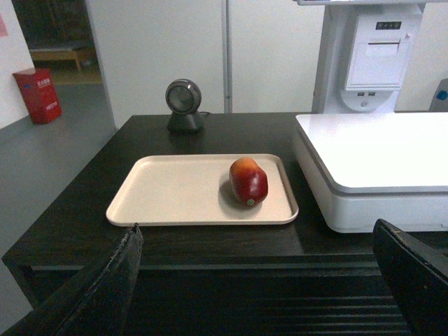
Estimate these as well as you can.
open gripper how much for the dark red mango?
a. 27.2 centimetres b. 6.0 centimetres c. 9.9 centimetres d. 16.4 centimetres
b
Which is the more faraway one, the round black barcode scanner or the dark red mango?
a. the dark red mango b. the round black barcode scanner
b
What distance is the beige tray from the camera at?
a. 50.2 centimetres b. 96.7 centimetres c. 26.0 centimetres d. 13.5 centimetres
a
